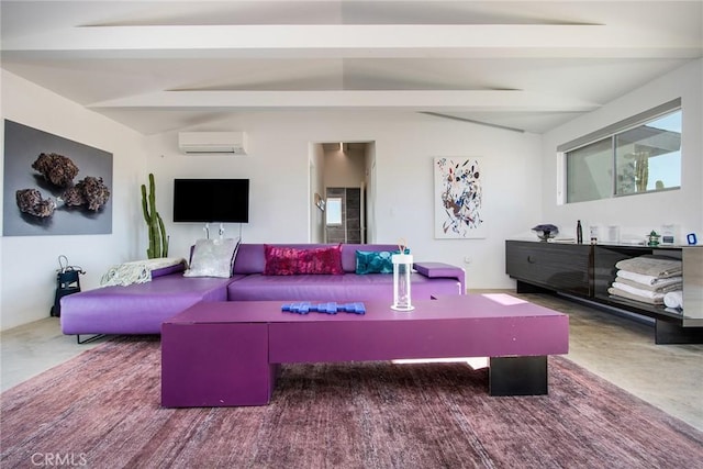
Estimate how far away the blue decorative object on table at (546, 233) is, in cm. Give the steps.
Edge pixels: (531, 230), (559, 230)
Real size ~ 36.3 cm
Apparent size = 559 - 531 = 28 px
Focal length ~ 330 px
Depth = focal length * real size / apparent size = 330 * 36.3 / 28 = 427.8 cm
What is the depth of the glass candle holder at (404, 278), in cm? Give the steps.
Edge pixels: (402, 252), (402, 311)
Real size ~ 32.9 cm
Apparent size = 311 - 252 = 59 px
Depth = focal length * real size / apparent size = 330 * 32.9 / 59 = 184.0 cm
